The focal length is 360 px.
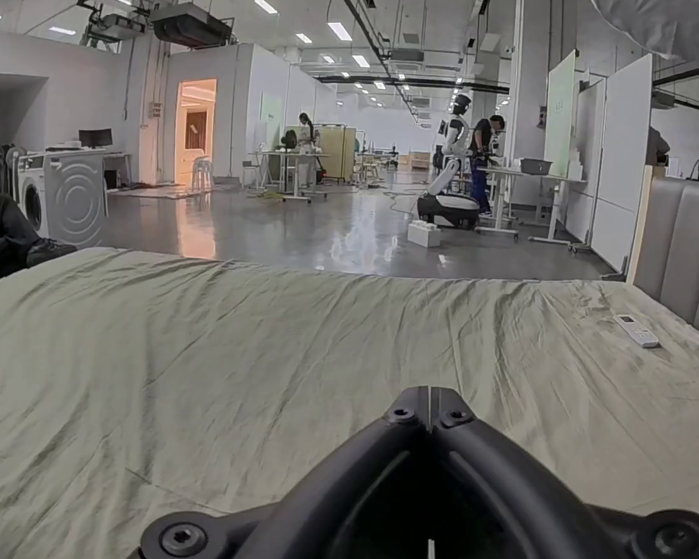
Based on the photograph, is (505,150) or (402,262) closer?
(402,262)

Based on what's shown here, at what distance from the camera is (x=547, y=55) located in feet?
14.56

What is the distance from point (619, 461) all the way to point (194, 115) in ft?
27.59

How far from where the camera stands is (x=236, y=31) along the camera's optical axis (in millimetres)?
6308

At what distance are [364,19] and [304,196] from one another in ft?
14.55

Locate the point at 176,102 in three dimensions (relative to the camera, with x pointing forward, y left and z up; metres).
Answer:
(6.622, 3.894, 3.559)

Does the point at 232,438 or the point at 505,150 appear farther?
the point at 505,150

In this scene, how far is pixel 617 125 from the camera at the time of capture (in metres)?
2.25

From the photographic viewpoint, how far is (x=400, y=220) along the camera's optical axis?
4396 mm

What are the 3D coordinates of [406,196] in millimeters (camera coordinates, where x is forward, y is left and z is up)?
(6120, -972, 1450)

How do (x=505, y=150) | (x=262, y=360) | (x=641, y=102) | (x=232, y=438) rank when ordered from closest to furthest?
(x=232, y=438) → (x=262, y=360) → (x=641, y=102) → (x=505, y=150)

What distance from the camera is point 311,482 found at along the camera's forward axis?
2.76 inches

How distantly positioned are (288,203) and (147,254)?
4.55 m

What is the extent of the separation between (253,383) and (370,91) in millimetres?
7386

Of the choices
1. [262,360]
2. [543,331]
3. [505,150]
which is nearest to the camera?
[262,360]

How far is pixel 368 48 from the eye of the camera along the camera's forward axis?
680.1cm

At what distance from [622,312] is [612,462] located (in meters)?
0.53

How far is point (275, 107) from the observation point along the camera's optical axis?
23.448 feet

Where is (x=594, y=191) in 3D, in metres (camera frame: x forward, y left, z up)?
(2.826, -2.345, 0.831)

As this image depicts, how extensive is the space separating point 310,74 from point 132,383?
8208 millimetres

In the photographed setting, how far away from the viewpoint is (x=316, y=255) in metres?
3.07

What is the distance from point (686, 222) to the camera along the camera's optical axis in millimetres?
605
